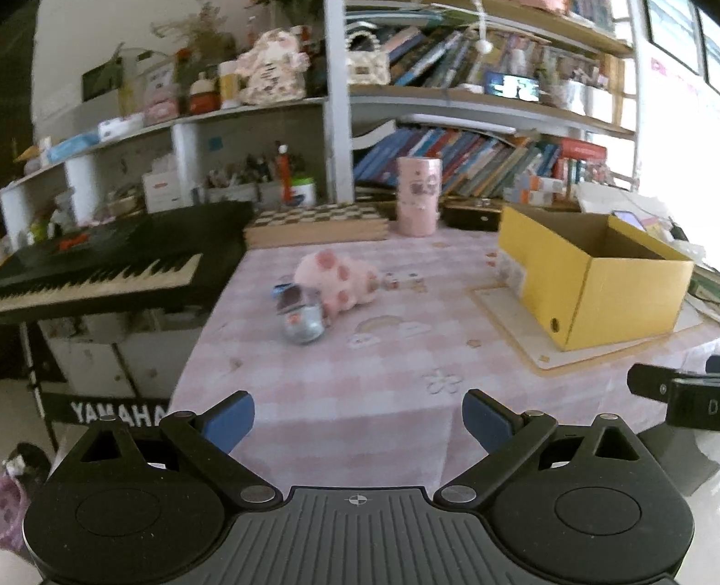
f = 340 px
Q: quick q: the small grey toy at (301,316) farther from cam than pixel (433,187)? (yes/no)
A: No
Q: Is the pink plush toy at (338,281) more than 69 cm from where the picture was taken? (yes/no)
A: No
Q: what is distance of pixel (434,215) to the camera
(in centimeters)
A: I'd say 69.8 cm.
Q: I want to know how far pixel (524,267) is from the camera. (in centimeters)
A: It's roughly 43.3 cm from the lens.
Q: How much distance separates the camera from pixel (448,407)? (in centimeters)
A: I'd estimate 29.0 cm.
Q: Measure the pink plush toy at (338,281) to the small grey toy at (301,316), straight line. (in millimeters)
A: Straight line: 69 mm.
